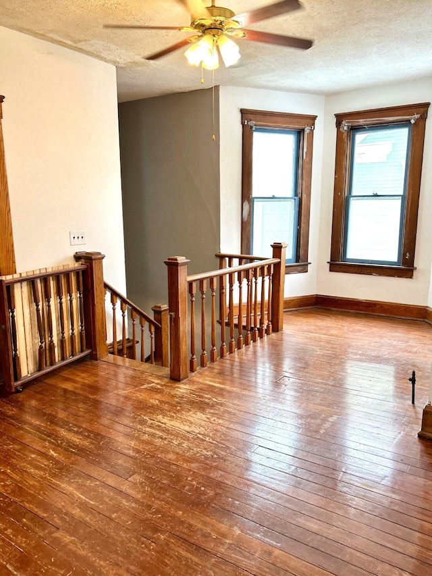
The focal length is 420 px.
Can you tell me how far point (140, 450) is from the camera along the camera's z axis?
7.70ft

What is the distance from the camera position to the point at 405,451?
2.34 m

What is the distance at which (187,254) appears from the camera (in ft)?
18.1

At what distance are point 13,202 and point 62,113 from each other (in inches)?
37.2

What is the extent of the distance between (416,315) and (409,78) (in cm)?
279

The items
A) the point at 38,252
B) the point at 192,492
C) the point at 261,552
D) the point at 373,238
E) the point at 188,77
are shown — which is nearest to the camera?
the point at 261,552

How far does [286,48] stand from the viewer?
12.1 feet

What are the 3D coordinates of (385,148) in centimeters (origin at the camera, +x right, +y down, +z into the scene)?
(210, -173, 518)

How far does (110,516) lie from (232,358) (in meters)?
2.11

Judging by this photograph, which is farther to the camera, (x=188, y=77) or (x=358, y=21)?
(x=188, y=77)

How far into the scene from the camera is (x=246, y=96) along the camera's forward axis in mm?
5102

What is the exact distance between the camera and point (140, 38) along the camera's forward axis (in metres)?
3.40

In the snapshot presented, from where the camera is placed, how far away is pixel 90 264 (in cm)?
358

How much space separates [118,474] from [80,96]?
3261 millimetres

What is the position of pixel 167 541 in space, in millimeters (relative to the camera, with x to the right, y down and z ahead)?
(-202, 1042, 1717)

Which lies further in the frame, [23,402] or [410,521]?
[23,402]

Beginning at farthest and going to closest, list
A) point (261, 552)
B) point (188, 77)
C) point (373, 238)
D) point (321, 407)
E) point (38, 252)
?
point (373, 238), point (188, 77), point (38, 252), point (321, 407), point (261, 552)

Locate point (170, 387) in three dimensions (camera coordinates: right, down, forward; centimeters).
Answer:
(-35, 75, 317)

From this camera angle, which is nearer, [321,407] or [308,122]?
[321,407]

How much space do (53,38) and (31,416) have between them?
295 cm

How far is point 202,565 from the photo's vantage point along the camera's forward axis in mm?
1601

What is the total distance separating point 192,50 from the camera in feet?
8.78

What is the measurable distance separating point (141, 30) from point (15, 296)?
7.37 feet
